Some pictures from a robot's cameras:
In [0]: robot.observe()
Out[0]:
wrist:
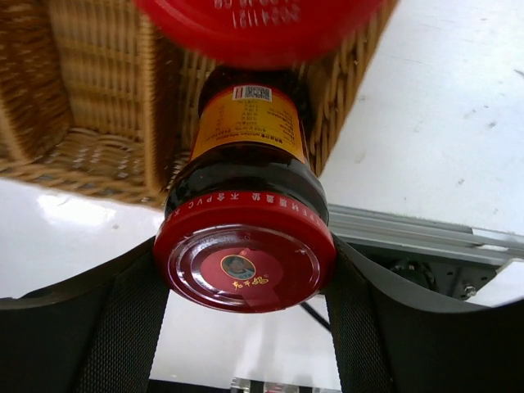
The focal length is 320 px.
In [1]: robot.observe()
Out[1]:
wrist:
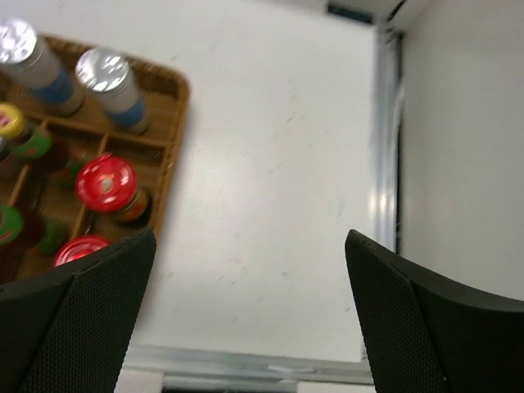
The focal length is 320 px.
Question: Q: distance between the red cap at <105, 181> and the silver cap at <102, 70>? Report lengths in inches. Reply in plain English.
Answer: My estimate is 5.3 inches.

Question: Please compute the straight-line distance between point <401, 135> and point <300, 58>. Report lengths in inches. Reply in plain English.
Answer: roughly 10.1 inches

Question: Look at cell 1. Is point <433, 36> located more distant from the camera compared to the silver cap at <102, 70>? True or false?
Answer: True

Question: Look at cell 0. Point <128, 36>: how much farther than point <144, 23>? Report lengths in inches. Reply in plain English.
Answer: Roughly 2.2 inches.

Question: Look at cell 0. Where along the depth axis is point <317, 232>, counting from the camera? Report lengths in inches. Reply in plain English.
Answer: 3.9 inches.

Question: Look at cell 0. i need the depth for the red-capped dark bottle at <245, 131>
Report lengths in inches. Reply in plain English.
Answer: 4.9 inches, roughly.

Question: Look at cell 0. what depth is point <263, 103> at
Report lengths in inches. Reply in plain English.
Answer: I'd estimate 5.6 inches.

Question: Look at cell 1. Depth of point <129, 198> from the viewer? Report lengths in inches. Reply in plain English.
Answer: Somewhere near 14.4 inches.

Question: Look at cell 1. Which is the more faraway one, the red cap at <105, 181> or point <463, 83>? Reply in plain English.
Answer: Looks like point <463, 83>.

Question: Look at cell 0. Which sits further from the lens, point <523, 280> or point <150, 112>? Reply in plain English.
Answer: Looks like point <523, 280>.

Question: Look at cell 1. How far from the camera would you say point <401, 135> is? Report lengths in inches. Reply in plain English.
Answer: The camera is 25.7 inches from point <401, 135>.

